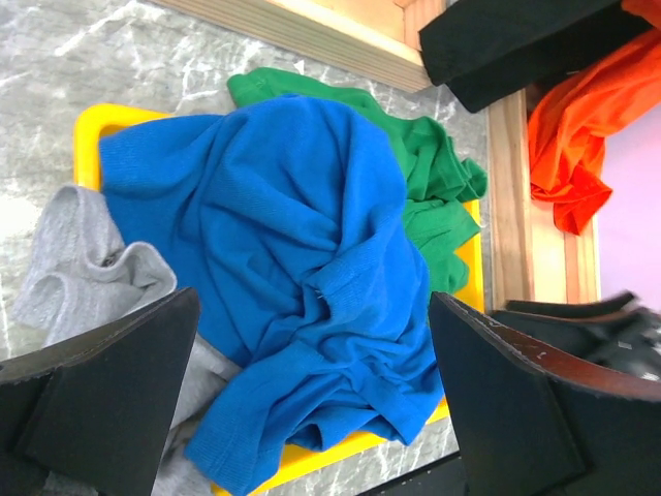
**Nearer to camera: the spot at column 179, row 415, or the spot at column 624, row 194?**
the spot at column 179, row 415

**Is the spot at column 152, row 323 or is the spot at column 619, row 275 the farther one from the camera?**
the spot at column 619, row 275

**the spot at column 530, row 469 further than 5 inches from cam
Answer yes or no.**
no

